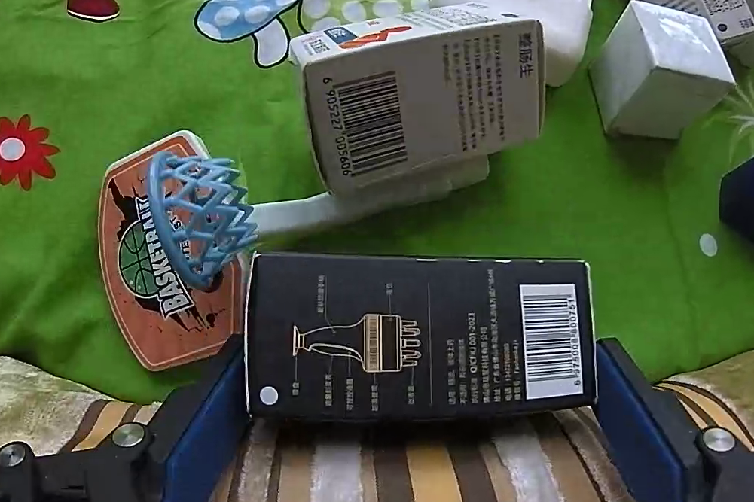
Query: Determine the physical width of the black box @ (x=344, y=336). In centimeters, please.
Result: roughly 4 centimeters
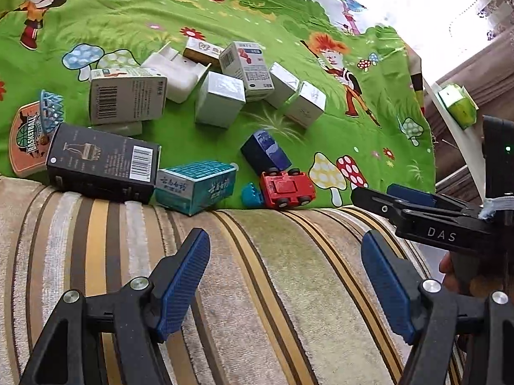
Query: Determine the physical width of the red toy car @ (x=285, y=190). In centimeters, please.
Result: roughly 4 centimeters
